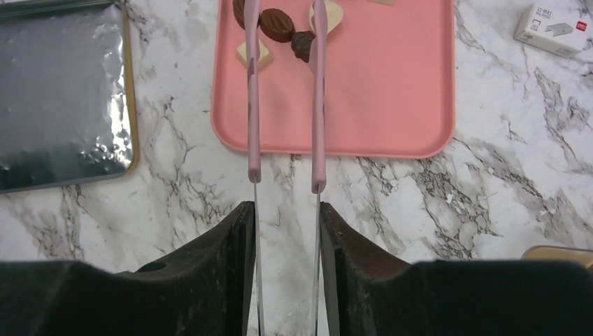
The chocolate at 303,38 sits 19.0cm from the gripper's fingertips.
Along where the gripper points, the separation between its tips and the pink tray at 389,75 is 17.1cm.
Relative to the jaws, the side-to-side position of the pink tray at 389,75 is 9.2cm to the right.
